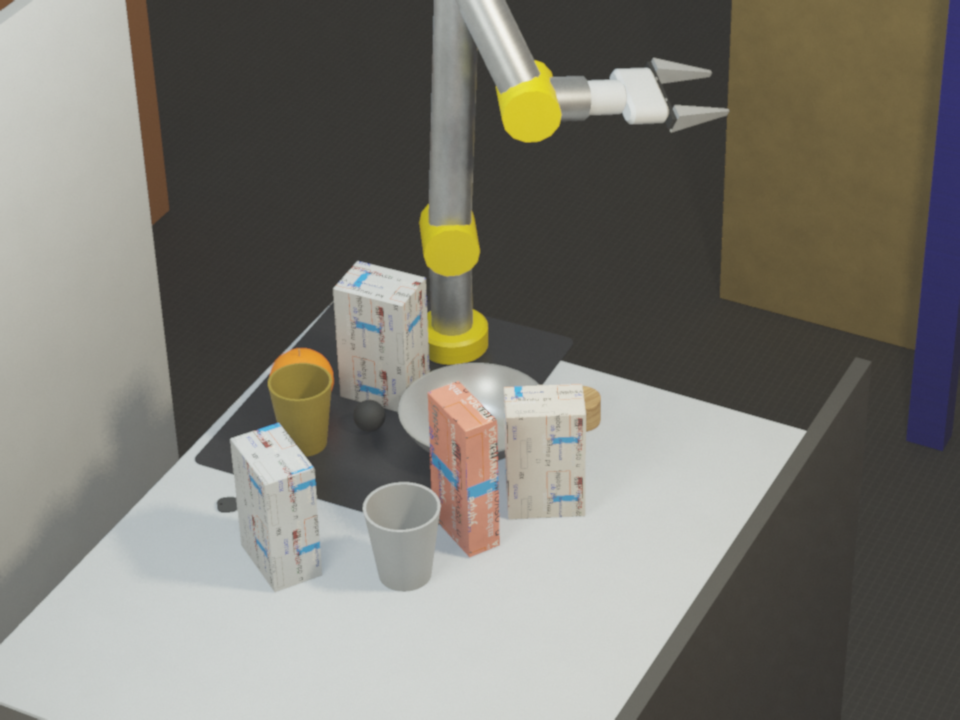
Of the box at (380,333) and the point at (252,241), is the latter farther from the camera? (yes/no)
yes
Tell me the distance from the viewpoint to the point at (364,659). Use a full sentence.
The distance from the camera to the point at (364,659) comes out to 2.82 metres.
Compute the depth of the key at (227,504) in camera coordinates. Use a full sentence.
The key at (227,504) appears at a camera distance of 3.03 metres.
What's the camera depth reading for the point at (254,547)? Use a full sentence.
The point at (254,547) sits 2.93 metres from the camera.
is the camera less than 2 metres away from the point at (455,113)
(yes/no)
no
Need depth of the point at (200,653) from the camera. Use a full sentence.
The z-distance from the camera to the point at (200,653) is 2.83 metres.
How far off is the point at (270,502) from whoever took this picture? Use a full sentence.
From where the picture was taken, the point at (270,502) is about 2.83 metres away.
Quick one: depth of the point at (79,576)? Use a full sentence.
The photo places the point at (79,576) at a depth of 2.94 metres.
